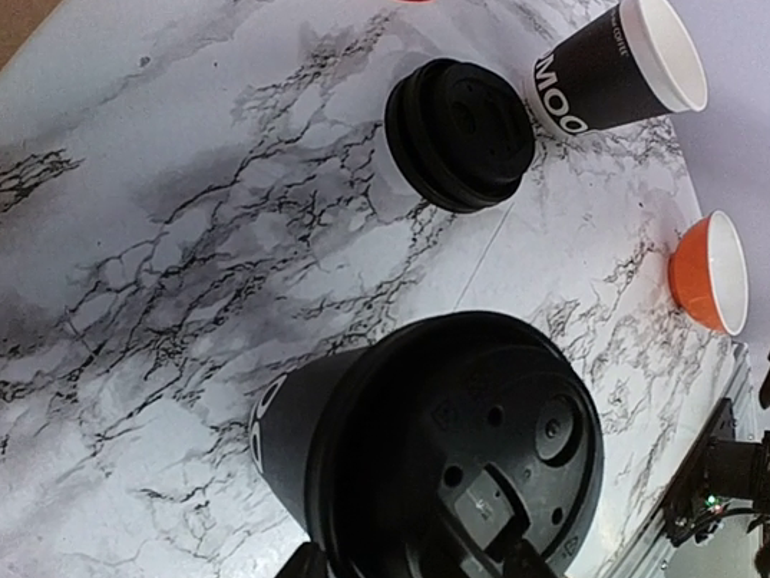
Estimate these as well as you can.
Decreasing the gripper's distance from the black lid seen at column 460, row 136 requires a lateral move to the right.
Along the camera's depth axis, the black lid relative to the twin black cup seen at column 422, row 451 is farther.
best vertical move in the frame to get away from the twin black cup: down
the on-screen vertical direction for getting the black lid to the twin black cup is down
